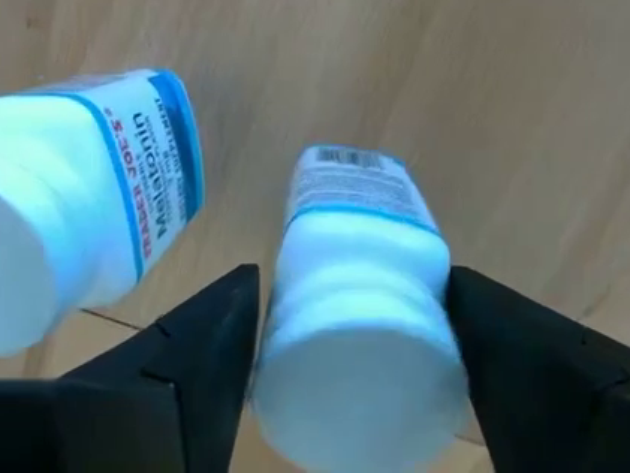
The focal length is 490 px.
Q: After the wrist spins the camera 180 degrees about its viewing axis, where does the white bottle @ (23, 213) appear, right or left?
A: right
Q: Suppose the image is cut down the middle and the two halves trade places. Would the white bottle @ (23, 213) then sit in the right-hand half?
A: yes
